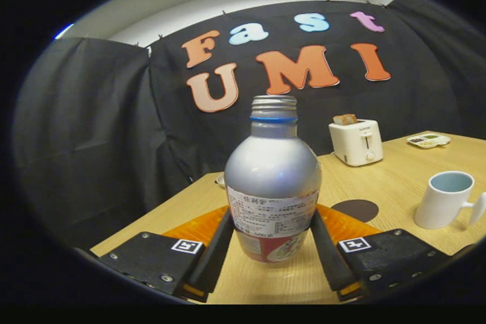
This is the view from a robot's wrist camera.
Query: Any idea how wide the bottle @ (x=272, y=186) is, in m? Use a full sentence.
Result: Measured across, the bottle @ (x=272, y=186) comes to 0.060m.
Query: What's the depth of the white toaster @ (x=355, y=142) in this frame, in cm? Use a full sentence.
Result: The estimated depth of the white toaster @ (x=355, y=142) from the camera is 51.9cm.
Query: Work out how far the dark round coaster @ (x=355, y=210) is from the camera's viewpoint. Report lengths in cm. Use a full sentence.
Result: The depth of the dark round coaster @ (x=355, y=210) is 31.4cm.
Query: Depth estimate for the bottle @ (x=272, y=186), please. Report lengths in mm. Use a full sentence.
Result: The bottle @ (x=272, y=186) sits 95mm from the camera.
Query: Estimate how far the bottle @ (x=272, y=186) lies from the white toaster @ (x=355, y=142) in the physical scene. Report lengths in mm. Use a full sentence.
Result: The distance from the white toaster @ (x=355, y=142) to the bottle @ (x=272, y=186) is 510mm.
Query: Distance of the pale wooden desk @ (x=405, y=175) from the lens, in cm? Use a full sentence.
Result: From the lens, the pale wooden desk @ (x=405, y=175) is about 36.5cm away.
